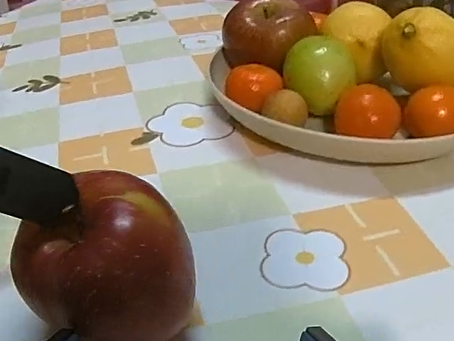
the apple at pixel (109,274) span across: 0.051 m
far object the bowl at pixel (311,141) vs the apple at pixel (109,274): the bowl
distance the apple at pixel (109,274) to the bowl at pixel (311,141): 0.154 m
